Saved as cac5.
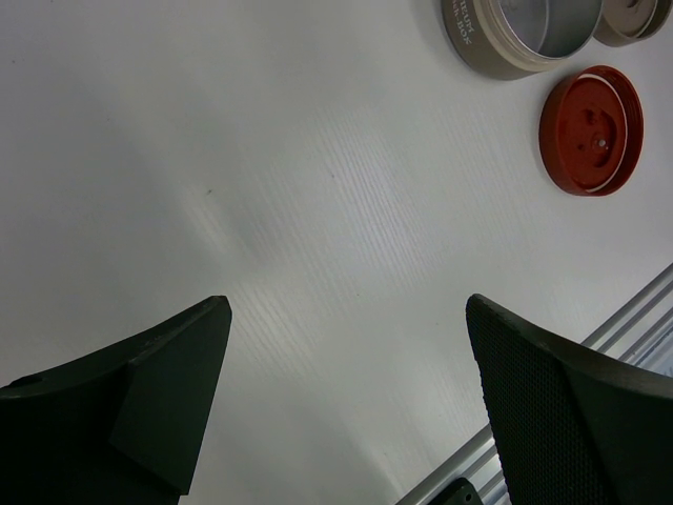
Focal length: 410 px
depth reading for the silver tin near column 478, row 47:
0.30 m
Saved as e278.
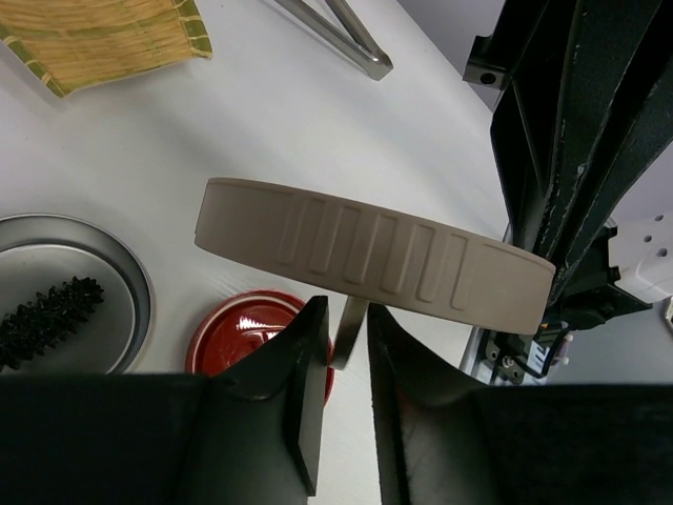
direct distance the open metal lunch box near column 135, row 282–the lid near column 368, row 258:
0.24 m
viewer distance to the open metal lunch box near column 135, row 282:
0.28 m
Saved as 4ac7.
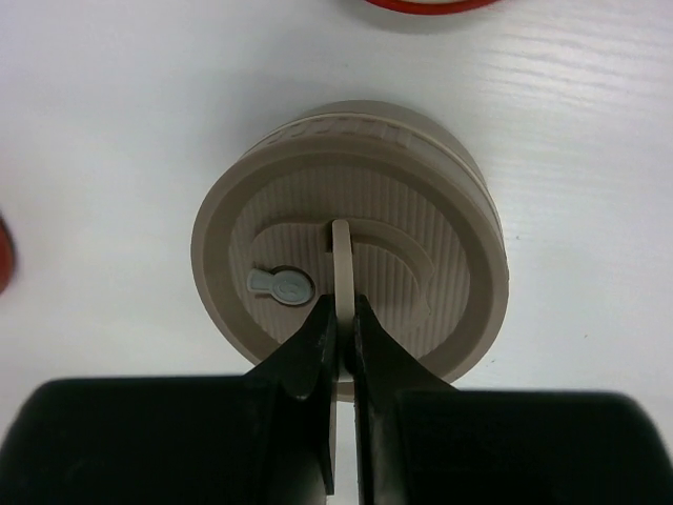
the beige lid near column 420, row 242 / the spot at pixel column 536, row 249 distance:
0.08 m
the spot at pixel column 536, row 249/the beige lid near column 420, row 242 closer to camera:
The beige lid near column 420, row 242
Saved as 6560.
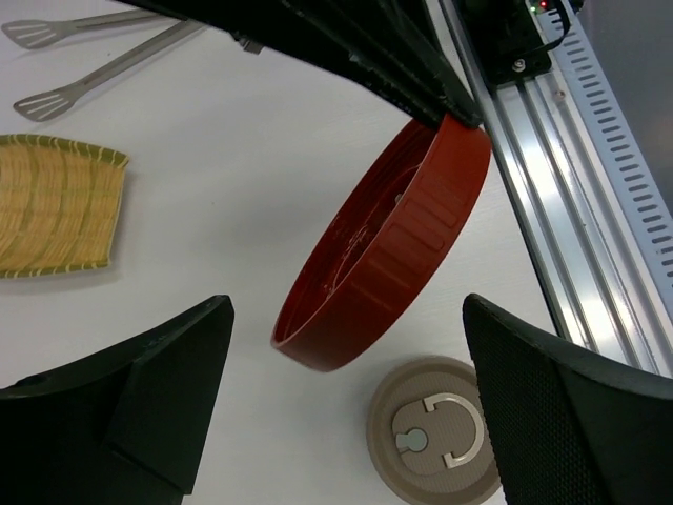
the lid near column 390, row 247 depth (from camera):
0.11 m
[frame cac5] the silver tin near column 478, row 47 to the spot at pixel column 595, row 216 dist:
0.22 m
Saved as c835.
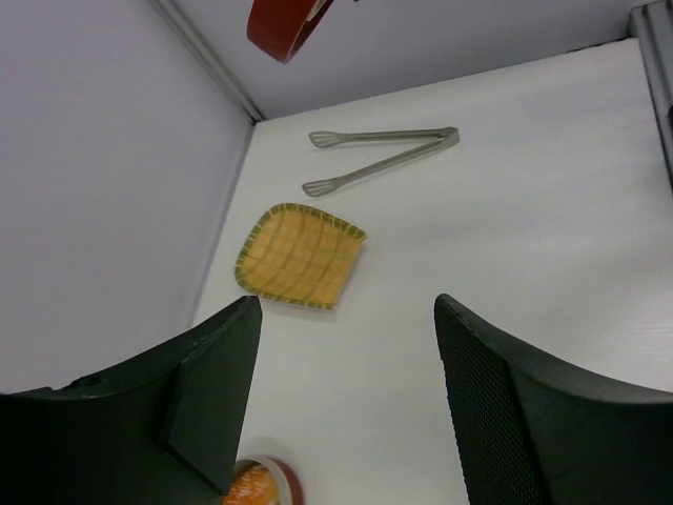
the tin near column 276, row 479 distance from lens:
0.48 m
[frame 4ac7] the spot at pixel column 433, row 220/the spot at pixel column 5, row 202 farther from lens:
The spot at pixel column 5, row 202
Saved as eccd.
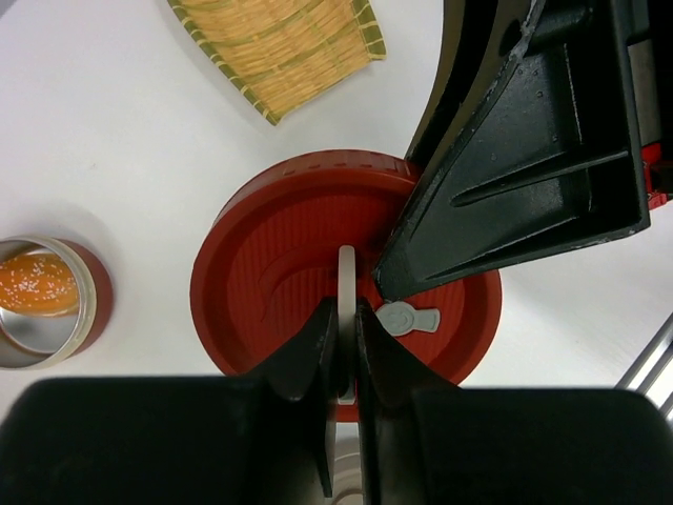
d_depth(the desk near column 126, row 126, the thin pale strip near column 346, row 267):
0.26 m
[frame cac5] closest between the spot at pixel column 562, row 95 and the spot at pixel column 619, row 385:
The spot at pixel column 619, row 385
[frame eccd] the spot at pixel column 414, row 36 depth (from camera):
0.41 m
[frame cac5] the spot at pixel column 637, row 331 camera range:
0.45 m
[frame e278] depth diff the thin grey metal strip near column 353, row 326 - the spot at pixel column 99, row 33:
-0.18 m
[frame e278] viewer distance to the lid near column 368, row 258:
0.09 m
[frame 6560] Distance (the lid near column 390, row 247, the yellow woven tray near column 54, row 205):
0.50 m
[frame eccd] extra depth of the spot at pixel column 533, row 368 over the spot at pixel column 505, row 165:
0.29 m
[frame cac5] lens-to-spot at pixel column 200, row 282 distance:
0.27 m
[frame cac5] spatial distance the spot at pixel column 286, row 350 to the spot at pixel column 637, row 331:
0.40 m
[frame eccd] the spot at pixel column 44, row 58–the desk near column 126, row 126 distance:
0.10 m
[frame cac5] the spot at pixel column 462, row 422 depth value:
0.37 m
